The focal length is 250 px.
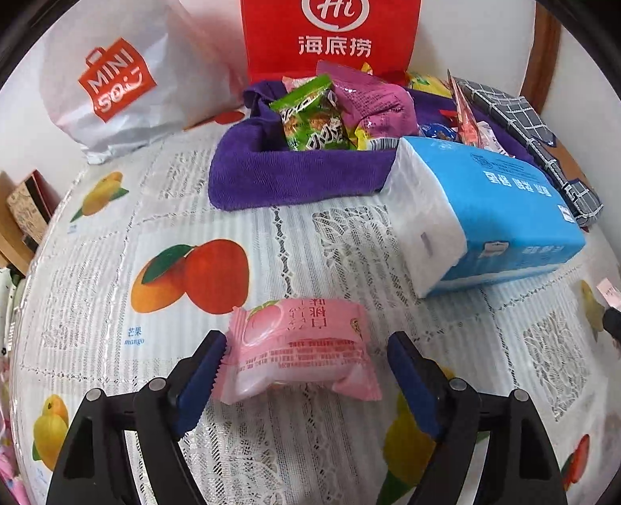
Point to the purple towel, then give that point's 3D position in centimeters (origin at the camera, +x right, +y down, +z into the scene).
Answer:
(291, 176), at (-1.2, -4.9, 15.4)

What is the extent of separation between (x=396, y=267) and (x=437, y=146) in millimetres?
78

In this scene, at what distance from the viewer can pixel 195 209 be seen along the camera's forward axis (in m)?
0.17

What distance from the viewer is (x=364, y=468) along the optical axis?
3.02 inches

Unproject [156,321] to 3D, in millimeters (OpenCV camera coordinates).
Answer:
(-89, 38, 117)

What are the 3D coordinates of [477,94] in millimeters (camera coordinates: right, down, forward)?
(269, -261, 266)

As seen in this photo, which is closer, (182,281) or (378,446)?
(378,446)

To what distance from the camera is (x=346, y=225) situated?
0.523ft

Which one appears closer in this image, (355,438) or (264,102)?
(355,438)

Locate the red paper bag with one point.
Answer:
[331, 32]

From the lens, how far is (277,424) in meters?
0.09

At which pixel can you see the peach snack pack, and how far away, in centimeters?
[301, 350], 8.9 centimeters

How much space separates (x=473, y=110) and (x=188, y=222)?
0.42 m

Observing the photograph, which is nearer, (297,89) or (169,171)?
(297,89)

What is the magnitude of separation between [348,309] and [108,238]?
19.5 centimetres

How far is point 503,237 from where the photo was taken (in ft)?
0.29

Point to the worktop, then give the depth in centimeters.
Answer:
(112, 296), 12.4 centimeters

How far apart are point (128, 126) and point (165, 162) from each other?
0.325 feet

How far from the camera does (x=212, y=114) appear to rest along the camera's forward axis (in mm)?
272

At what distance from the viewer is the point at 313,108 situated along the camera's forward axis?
16.5 cm

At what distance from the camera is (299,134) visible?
173mm
